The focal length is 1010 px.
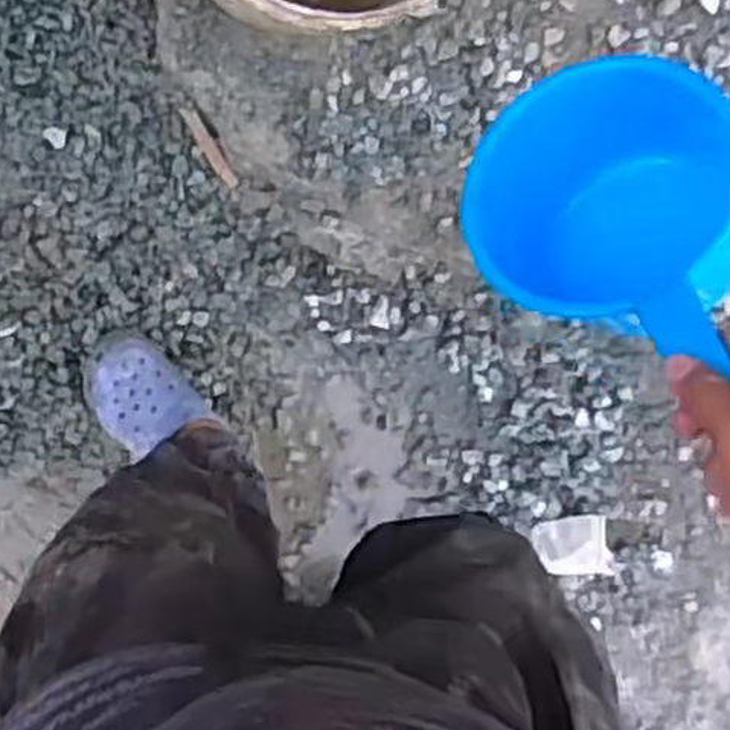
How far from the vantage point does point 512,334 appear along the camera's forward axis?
1.38m

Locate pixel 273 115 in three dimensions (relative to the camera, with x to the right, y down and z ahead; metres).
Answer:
(-0.112, -0.305, 1.209)

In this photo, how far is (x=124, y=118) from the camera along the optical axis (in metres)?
1.22

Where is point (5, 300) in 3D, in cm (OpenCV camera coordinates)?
(-44.2, -7.8, 119.5)

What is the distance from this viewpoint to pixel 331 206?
4.171 feet

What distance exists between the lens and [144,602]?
23.22 inches

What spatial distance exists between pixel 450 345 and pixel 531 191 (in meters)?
0.72

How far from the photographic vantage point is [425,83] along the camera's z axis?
1.23m

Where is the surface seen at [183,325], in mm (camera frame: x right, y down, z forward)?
(-240, -53, 1313)

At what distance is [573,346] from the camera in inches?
54.17

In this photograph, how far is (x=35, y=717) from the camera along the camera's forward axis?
53.2 cm

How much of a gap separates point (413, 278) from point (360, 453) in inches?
9.99

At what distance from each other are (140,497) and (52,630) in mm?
206

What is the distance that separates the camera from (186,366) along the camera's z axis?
4.337 ft

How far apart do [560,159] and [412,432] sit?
30.78 inches

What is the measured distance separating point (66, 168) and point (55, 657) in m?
0.74

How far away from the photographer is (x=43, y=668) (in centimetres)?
58.0

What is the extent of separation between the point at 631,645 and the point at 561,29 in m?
0.81
